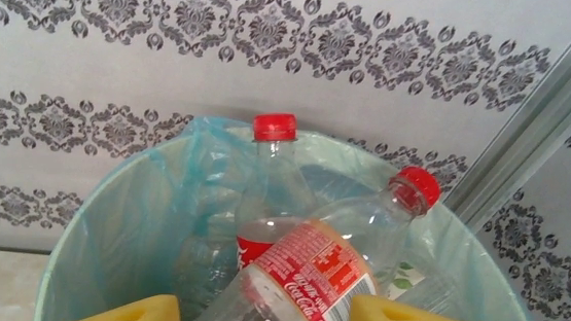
Question: The camera is staying still. Which way should the bin at [112, 257] move so it's centred from side to side in the photo?
Answer: right

Question: Relative to the photo, should the red-capped bottle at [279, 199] be pushed down or up so it arrives at the red cap at [277, 126]?
Answer: up

Question: When the bin at [112, 257] is moved to the red cap at [277, 126], does it go right or left in the photo?
Answer: right

Question: Taking the red-capped bottle as the fixed target, in which direction, right or left, must the bin at [112, 257] travel within the frame?
Answer: right

Question: As seen in the frame, should the bin at [112, 257] be carried up or down to reach the red cap at [277, 126]?
Answer: up

